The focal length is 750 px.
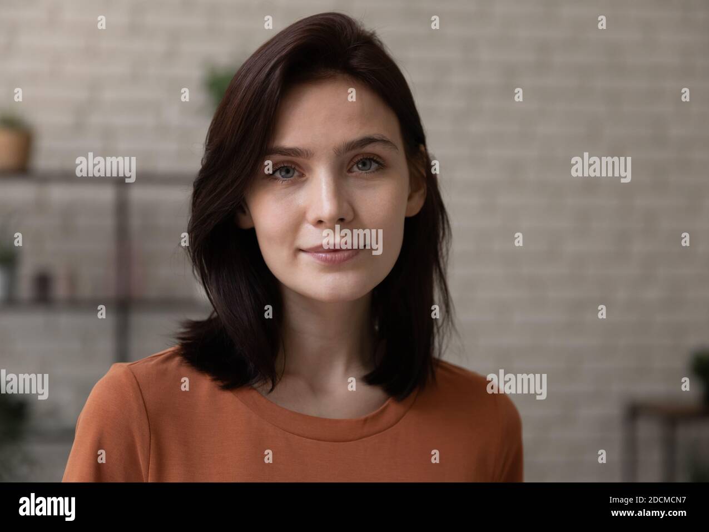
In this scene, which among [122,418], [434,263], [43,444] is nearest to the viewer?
[122,418]

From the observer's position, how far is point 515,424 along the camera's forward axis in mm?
1355

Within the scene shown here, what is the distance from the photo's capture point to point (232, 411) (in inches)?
45.9

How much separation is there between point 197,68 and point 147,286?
0.98 m

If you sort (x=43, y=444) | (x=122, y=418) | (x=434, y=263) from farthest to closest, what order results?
(x=43, y=444) > (x=434, y=263) > (x=122, y=418)

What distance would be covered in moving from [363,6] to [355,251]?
2.53 meters

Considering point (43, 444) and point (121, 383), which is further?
point (43, 444)

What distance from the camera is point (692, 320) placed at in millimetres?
3522

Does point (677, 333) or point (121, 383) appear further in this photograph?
point (677, 333)

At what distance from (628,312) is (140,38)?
99.7 inches

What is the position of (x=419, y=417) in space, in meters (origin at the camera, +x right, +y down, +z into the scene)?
(0.11, 0.26, 1.27)

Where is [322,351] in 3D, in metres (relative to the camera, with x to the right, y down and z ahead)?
(-0.06, 0.15, 1.28)

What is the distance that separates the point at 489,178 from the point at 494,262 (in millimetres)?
387

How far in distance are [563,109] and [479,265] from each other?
0.83m

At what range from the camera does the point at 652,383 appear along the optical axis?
3492 millimetres

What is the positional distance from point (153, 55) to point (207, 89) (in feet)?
1.07

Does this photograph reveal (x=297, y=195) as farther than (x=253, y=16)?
No

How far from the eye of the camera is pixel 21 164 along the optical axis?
305cm

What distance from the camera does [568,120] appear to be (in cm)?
347

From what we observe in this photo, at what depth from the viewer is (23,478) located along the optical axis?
2.99 m

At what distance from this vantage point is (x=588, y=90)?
3481 millimetres

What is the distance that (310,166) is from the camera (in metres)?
1.10

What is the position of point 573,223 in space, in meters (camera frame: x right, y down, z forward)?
(1.01, -0.20, 3.47)
